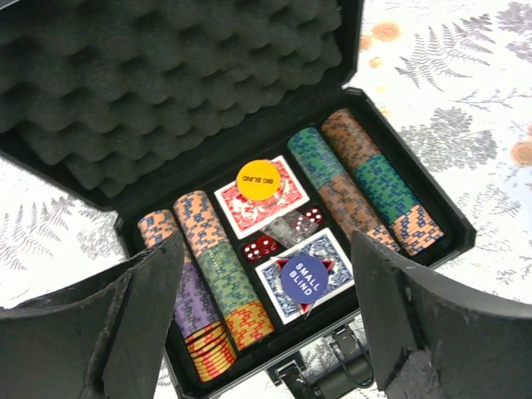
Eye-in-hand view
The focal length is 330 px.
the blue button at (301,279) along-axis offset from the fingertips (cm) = 6.8
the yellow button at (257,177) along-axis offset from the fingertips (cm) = 17.5
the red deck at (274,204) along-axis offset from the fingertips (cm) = 15.2
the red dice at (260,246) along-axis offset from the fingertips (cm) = 11.1
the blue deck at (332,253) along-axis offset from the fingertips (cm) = 9.7
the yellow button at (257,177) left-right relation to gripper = left
